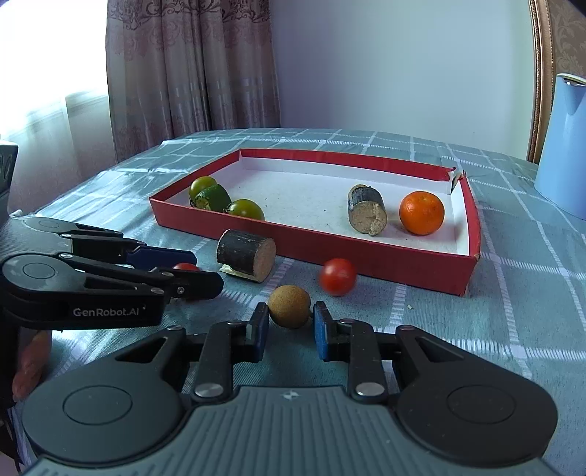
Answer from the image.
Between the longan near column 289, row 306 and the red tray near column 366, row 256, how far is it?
about 7.7 cm
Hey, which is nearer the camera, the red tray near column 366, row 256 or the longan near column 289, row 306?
the longan
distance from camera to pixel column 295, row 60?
about 114.1 cm
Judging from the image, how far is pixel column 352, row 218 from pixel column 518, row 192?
about 31.8 cm
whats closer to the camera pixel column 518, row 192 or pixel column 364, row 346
pixel column 364, row 346
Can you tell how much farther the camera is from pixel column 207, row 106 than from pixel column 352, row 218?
about 80.6 cm
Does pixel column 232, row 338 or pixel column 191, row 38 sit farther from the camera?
pixel column 191, row 38
